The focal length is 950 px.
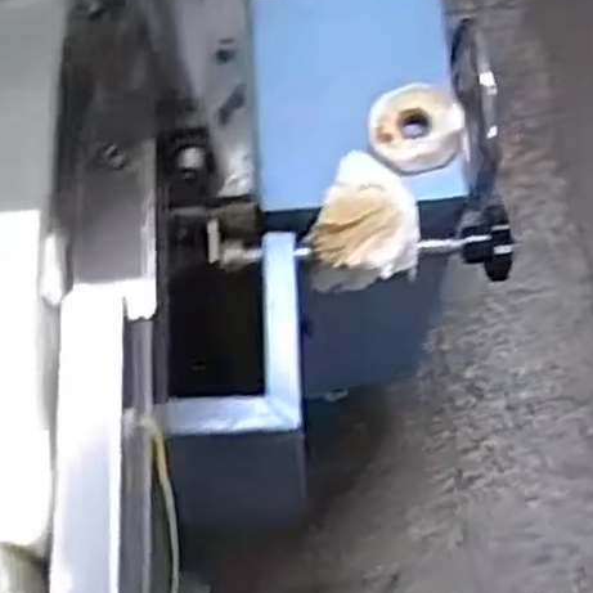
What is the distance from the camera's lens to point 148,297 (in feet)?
1.84

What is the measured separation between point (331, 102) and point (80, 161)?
0.33 metres

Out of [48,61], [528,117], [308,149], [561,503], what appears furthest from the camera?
[528,117]

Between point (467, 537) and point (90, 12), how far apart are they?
97.9 cm

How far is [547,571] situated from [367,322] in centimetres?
40.8

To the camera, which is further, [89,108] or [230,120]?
[230,120]

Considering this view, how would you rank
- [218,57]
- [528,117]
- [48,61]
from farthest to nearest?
[528,117] → [218,57] → [48,61]

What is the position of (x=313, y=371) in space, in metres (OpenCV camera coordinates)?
(0.024, 0.101, 1.331)

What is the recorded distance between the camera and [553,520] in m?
1.30

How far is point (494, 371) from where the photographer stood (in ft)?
4.66

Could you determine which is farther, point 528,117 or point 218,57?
point 528,117

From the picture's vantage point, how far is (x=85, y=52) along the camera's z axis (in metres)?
0.57

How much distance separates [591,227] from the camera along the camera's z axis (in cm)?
148.9

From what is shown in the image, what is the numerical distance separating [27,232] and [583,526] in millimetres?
999

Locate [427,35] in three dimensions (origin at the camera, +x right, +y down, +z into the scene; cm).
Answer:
(11.6, -23.1, 82.0)

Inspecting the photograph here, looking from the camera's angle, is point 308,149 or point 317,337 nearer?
point 308,149

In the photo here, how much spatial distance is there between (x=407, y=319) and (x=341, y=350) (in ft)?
0.33

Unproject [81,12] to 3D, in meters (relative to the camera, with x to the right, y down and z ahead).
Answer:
(-0.129, -0.171, 0.565)

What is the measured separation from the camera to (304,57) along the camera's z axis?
854mm

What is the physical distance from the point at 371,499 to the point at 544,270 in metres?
0.43

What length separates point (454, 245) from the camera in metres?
0.76

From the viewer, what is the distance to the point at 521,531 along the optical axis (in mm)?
1315

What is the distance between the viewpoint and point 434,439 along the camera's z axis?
1.35 meters
